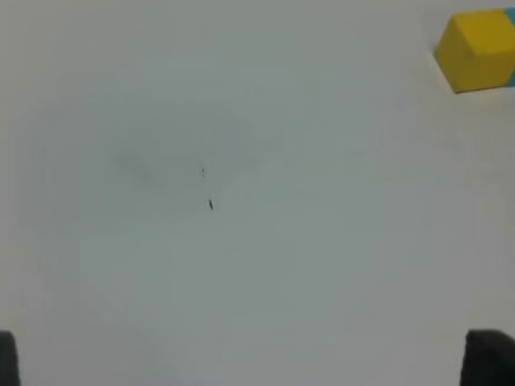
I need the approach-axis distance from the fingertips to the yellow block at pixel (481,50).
34.0 centimetres
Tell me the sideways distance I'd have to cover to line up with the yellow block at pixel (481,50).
16.3 centimetres to the right
